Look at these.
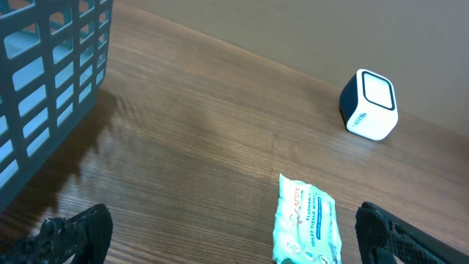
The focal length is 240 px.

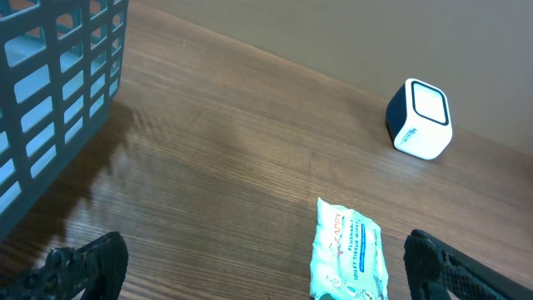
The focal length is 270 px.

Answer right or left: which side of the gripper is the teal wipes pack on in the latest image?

Right

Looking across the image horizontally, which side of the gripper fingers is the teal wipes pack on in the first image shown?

Right

